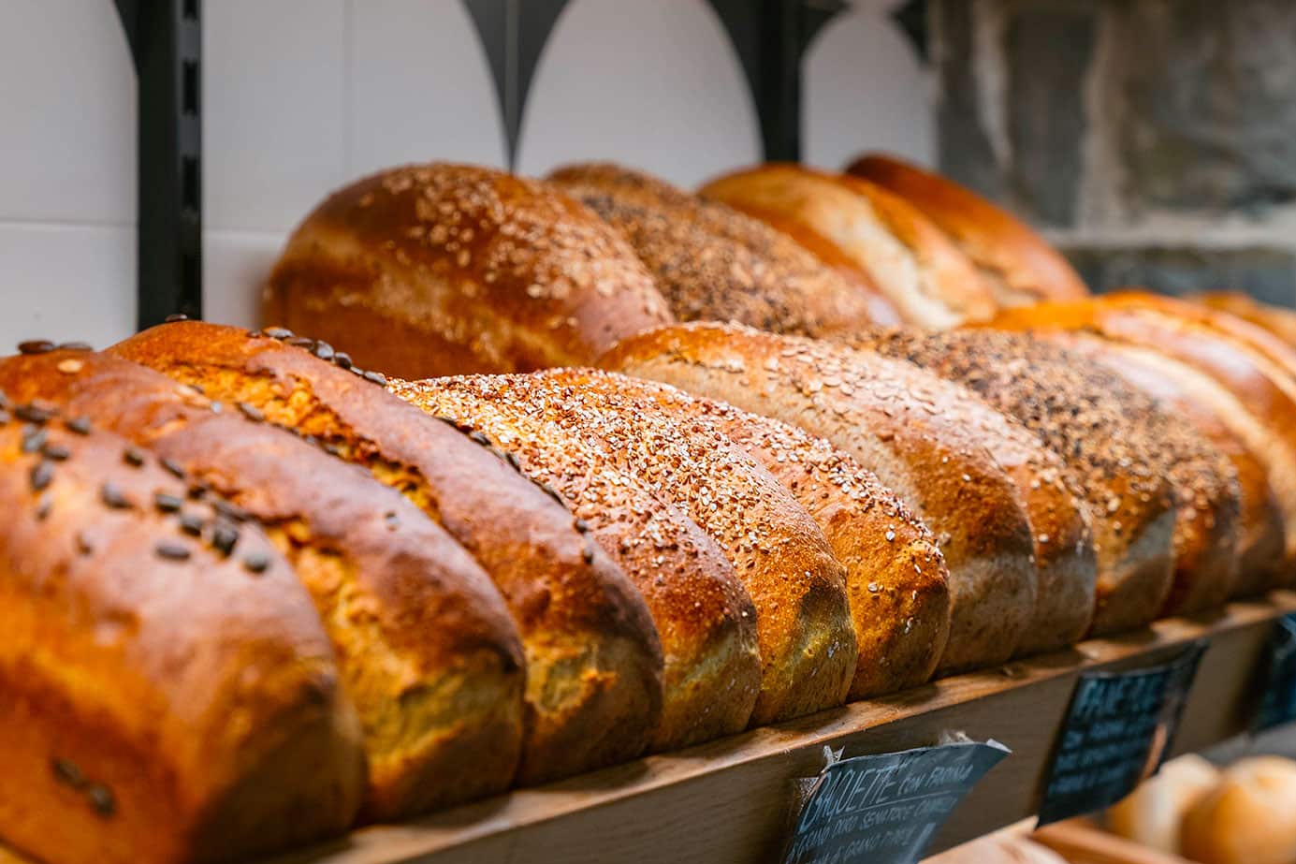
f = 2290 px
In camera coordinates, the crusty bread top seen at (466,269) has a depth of 1114mm.
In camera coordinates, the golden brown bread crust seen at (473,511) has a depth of 786mm.
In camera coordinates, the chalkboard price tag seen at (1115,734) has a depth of 1063mm.
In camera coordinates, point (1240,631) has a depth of 1179mm.
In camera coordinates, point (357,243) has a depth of 1135mm.
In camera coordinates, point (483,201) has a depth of 1138mm.
